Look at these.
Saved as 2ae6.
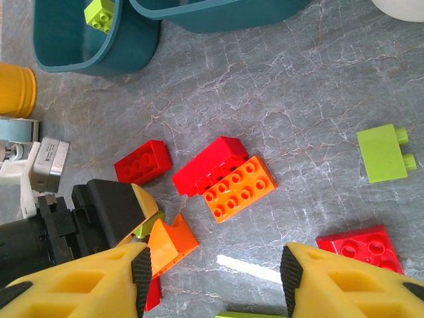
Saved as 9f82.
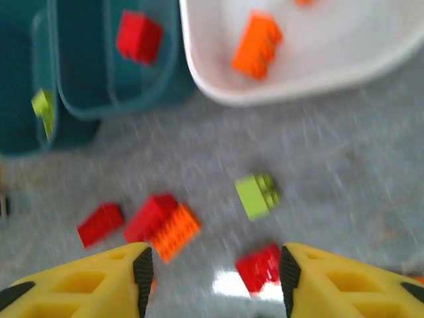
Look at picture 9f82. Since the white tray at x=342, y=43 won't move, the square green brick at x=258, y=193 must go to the right in the image to meet it.
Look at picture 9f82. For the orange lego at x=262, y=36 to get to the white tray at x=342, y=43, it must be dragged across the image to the right.
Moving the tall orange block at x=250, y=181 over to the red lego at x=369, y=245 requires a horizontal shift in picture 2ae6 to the right.
